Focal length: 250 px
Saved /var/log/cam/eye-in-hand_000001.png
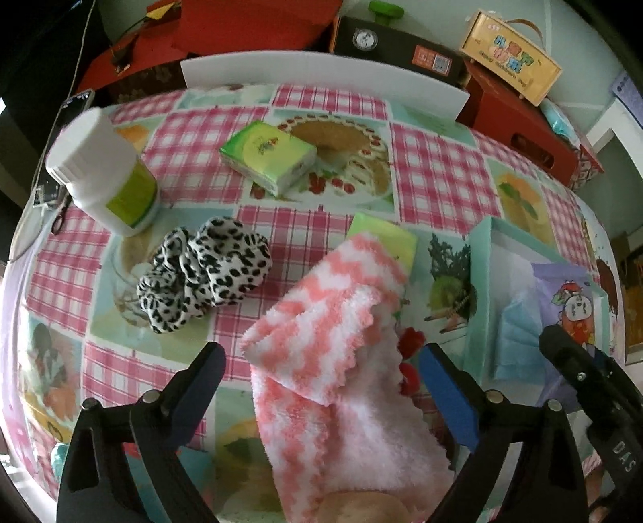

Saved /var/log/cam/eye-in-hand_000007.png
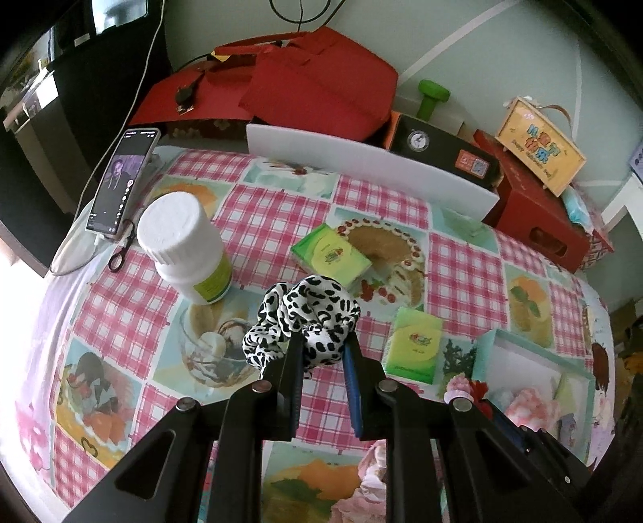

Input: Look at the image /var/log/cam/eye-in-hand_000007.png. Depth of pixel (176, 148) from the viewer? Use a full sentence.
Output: Judging by eye, pixel (176, 148) is 317 mm from the camera.
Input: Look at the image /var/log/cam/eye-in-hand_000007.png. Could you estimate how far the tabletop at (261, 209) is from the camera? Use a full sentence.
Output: The scene depth at the tabletop at (261, 209) is 266 mm.
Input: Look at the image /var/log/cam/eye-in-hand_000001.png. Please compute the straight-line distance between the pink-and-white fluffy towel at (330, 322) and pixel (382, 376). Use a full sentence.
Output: The real-world distance between the pink-and-white fluffy towel at (330, 322) and pixel (382, 376) is approximately 41 mm.
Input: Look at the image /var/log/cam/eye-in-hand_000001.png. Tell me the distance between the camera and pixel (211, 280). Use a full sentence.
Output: In camera coordinates, pixel (211, 280) has a depth of 113 mm.
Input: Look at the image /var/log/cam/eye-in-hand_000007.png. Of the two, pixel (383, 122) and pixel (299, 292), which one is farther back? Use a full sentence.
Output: Checking pixel (383, 122) against pixel (299, 292), the farther from the camera turns out to be pixel (383, 122).
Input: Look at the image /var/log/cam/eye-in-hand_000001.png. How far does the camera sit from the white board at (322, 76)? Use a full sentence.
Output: Along the camera's viewing axis, the white board at (322, 76) is 238 mm out.
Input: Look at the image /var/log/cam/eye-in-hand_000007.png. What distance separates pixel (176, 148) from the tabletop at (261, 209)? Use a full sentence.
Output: Pixel (176, 148) and the tabletop at (261, 209) are 226 mm apart.
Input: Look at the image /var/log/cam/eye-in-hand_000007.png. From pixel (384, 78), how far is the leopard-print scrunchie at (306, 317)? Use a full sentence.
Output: Measured point to point, pixel (384, 78) and the leopard-print scrunchie at (306, 317) are 445 mm apart.
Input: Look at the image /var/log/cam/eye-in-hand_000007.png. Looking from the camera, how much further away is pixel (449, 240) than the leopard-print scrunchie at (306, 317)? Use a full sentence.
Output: The front-to-back separation from the leopard-print scrunchie at (306, 317) back to pixel (449, 240) is 159 mm.
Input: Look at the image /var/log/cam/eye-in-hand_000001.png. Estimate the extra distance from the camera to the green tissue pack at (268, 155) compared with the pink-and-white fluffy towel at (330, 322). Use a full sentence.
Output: Taking the pink-and-white fluffy towel at (330, 322) as the reference, the green tissue pack at (268, 155) is farther away by 49 mm.
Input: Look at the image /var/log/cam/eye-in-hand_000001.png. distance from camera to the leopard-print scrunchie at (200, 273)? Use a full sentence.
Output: In camera coordinates, the leopard-print scrunchie at (200, 273) has a depth of 124 mm.
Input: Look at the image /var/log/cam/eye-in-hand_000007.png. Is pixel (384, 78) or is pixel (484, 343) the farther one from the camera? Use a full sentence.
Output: Checking pixel (384, 78) against pixel (484, 343), the farther from the camera turns out to be pixel (384, 78).
